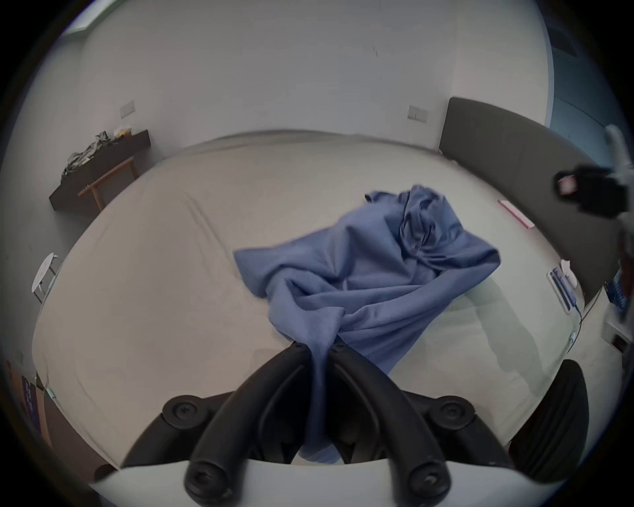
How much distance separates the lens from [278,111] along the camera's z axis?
958 mm

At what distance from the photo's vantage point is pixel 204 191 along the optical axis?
439mm

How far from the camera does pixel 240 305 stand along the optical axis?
0.710 feet

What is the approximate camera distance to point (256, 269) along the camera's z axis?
225 mm

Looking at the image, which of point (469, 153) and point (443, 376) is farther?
point (469, 153)

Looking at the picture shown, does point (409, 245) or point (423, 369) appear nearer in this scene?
point (423, 369)

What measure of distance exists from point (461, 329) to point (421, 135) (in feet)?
4.99

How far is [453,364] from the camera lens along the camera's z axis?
0.16 m

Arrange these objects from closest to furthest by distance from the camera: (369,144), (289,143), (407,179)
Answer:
(407,179)
(289,143)
(369,144)

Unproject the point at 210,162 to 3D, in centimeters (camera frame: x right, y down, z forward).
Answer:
(-43.7, -37.3, 62.7)

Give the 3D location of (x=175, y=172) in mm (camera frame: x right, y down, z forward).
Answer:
(-590, -340, 587)

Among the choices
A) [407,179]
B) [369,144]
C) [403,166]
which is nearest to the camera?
[407,179]

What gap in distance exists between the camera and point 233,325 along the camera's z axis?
19.6 cm

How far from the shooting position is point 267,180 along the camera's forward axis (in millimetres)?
477

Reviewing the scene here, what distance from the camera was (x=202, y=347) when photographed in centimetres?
17.1

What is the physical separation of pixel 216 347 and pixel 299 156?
66.4 cm

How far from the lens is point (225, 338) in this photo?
0.604 ft

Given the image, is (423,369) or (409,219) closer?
(423,369)

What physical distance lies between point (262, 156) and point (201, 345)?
0.69 metres

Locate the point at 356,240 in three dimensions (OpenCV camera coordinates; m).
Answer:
(0.049, -0.018, 0.234)

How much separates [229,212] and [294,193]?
0.512 ft

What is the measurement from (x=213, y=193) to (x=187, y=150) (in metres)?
0.86

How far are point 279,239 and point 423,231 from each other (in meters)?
0.23
